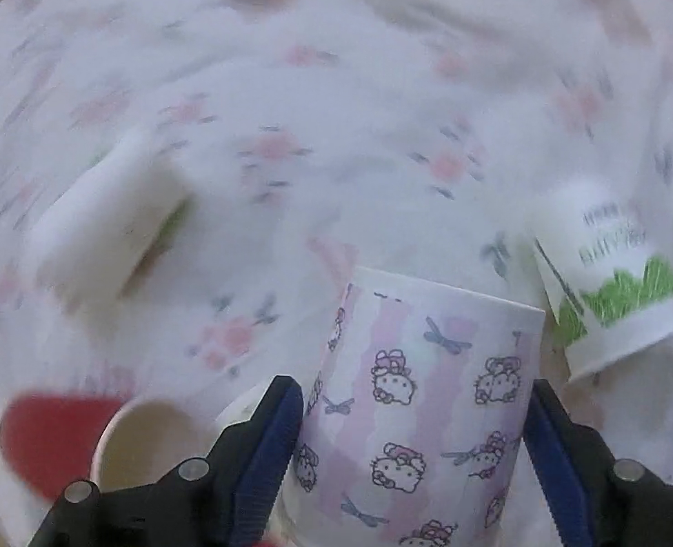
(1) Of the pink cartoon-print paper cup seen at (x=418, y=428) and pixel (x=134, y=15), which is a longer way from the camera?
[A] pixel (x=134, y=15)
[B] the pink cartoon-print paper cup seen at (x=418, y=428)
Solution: [A]
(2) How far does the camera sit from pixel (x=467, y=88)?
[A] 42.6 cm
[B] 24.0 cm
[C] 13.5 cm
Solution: [B]
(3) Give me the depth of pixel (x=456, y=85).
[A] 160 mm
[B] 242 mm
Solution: [B]
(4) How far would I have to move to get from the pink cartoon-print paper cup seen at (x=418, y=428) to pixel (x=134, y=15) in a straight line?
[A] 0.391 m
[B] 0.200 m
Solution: [A]
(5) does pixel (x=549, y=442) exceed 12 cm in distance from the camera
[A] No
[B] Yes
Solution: [A]
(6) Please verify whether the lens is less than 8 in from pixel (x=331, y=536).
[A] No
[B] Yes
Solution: [B]
